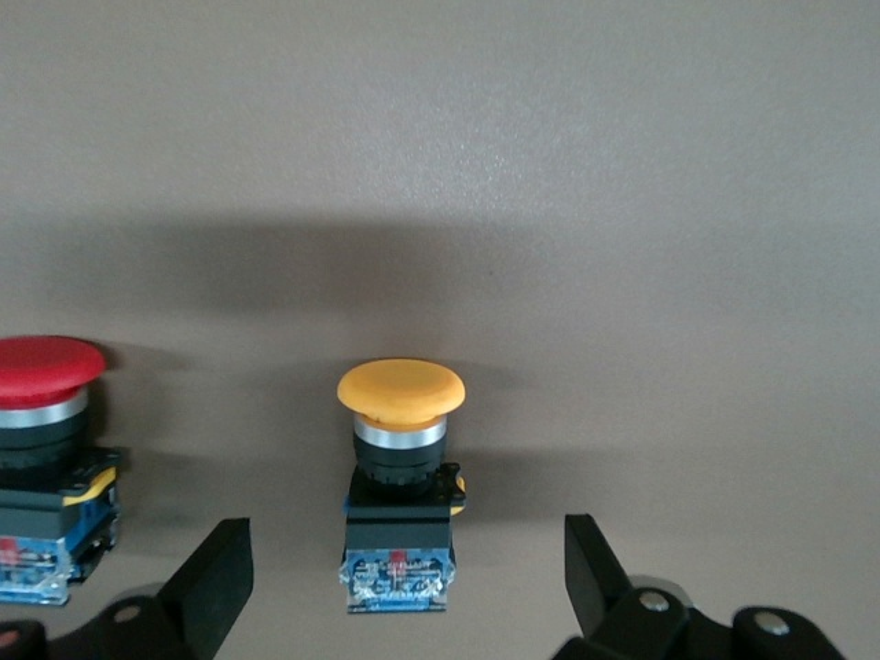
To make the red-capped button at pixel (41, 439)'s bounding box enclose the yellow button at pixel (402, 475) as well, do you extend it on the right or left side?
Right
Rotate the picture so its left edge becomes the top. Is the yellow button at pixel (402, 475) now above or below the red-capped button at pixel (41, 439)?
Below
